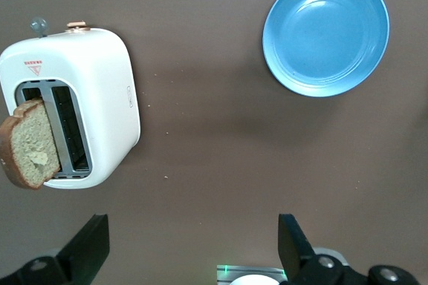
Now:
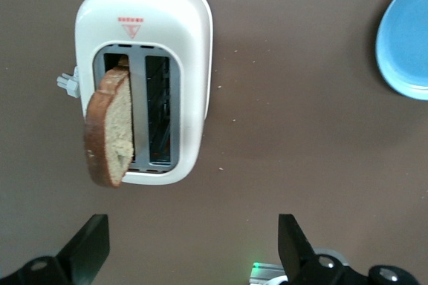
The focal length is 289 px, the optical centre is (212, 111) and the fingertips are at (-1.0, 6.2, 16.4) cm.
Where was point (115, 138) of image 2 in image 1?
[29, 150]
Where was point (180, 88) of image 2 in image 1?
[79, 108]
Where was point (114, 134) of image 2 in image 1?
[26, 147]
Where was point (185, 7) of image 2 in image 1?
[75, 47]
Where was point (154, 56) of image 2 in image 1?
[58, 86]
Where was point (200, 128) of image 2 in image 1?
[110, 139]
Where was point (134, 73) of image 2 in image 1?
[46, 101]
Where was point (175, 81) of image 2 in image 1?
[75, 103]
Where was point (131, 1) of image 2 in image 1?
[32, 49]
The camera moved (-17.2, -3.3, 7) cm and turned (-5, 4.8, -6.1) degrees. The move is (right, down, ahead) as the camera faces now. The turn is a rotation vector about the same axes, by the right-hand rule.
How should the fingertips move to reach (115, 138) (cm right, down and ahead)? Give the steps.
Match in image 1: (29, 150)
Lens distortion: small
Without the rotation = (29, 150) rotated by (5, -4.8, 6.1) degrees = (-8, 104)
Disparity in x = -8 − 115 = -123 px
Pixels from centre = -8 − 212 = -220 px
Depth = (focal length × move right − pixels from centre × move ahead) / disparity = (289 × (-17.2) − (-220) × 7) / (-123) = (-4970.8 − (-1540)) / (-123) = -3430.8 / (-123) = 27.9 cm
Right of the camera = (x − centre x) × depth / focal length = (115 − 212) × 27.9 / 289 = -9.4 cm
Down from the camera = (y − centre y) × depth / focal length = (138 − 111) × 27.9 / 289 = 2.6 cm
Offset = (right, down, depth) − fingertips = (-9.4, 2.6, 27.9) − (-1.0, 6.2, 16.4) = (-8.4, -3.6, 11.5) cm
If I closed now, would that point be between the fingertips? no
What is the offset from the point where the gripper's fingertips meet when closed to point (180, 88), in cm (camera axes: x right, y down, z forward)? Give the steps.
Match in image 1: (79, 108)
Lens distortion: small
Without the rotation = (79, 108) rotated by (5, -4.8, 6.1) degrees = (50, 66)
Disparity in x = 50 − 180 = -130 px
Pixels from centre = 50 − 212 = -162 px
Depth = (focal length × move right − pixels from centre × move ahead) / disparity = (289 × (-17.2) − (-162) × 7) / (-130) = (-4970.8 − (-1134)) / (-130) = -3836.8 / (-130) = 29.5 cm
Right of the camera = (x − centre x) × depth / focal length = (180 − 212) × 29.5 / 289 = -3.3 cm
Down from the camera = (y − centre y) × depth / focal length = (88 − 111) × 29.5 / 289 = -2.3 cm
Offset = (right, down, depth) − fingertips = (-3.3, -2.3, 29.5) − (-1.0, 6.2, 16.4) = (-2.3, -8.5, 13.1) cm
If I closed now, would that point be between the fingertips? no
